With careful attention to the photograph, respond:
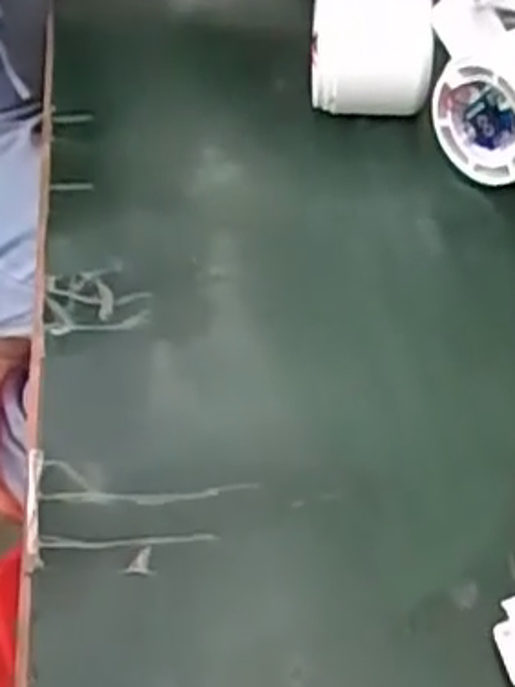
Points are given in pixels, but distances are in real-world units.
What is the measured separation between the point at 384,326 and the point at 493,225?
7.5 centimetres

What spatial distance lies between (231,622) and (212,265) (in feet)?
0.51

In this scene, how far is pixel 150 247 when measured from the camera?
44.3 centimetres

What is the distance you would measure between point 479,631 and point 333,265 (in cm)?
18.1

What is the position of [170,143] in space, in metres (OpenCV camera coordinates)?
(-0.039, -0.090, 0.501)

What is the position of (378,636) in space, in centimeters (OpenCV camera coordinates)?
(3.6, 8.8, 32.2)

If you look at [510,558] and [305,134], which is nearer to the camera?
[510,558]

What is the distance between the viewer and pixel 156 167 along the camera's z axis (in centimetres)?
48.7

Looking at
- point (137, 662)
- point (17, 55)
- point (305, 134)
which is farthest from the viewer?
point (17, 55)

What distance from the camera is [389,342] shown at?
0.42m

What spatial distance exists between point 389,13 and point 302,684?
1.025 ft

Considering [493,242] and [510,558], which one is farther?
[493,242]

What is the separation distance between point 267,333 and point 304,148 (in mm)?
122

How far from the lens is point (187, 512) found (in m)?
0.35

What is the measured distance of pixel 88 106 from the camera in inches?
20.28

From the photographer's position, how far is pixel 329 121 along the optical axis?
0.52 metres

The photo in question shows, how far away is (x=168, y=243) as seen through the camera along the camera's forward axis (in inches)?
17.55

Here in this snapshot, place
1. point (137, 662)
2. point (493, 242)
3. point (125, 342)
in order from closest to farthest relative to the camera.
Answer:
point (137, 662) < point (125, 342) < point (493, 242)

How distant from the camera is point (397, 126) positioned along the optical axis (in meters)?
0.52

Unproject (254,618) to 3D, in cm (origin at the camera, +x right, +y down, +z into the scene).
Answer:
(-0.1, 8.2, 32.4)

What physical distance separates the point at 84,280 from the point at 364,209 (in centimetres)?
12.5

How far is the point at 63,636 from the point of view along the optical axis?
313 mm
